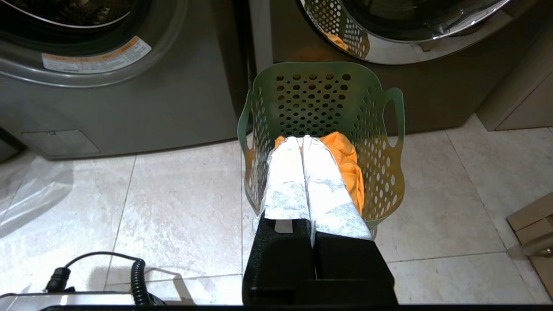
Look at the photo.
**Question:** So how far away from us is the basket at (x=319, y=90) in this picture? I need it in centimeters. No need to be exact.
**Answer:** 69 cm

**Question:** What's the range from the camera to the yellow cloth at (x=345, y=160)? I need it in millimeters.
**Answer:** 670 mm

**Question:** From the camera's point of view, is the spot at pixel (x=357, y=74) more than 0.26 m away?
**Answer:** Yes

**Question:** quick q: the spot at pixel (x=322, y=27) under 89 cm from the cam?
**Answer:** Yes

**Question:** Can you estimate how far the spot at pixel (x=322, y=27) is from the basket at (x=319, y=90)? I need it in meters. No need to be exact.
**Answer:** 0.16 m

